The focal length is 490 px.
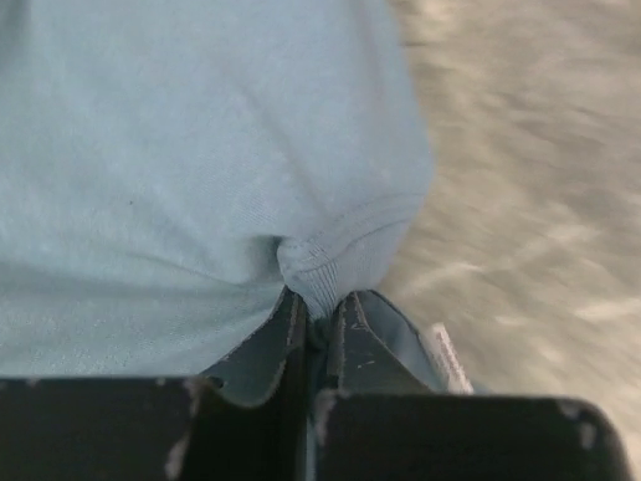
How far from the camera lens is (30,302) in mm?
236

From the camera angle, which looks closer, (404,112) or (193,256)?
(193,256)

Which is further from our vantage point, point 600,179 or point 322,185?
point 600,179

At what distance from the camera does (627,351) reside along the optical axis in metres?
0.25

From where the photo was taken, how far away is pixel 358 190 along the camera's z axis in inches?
8.18

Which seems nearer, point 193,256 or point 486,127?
point 193,256

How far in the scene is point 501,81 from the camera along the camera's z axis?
251 millimetres

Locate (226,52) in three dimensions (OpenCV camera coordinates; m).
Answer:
(-0.041, -0.082, 0.214)

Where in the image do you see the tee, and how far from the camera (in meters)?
(137, 123), 0.222 meters

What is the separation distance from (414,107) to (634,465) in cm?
22.8

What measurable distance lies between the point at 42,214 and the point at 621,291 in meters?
0.29

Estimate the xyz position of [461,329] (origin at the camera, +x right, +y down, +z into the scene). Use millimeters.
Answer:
(75, 48, 255)

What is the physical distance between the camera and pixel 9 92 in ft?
0.76

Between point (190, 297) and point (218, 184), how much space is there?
0.05 metres

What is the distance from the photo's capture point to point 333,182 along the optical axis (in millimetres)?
207

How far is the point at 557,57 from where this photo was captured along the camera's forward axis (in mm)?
250

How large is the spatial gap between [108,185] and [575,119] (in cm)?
23.7

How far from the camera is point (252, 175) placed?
0.21 m
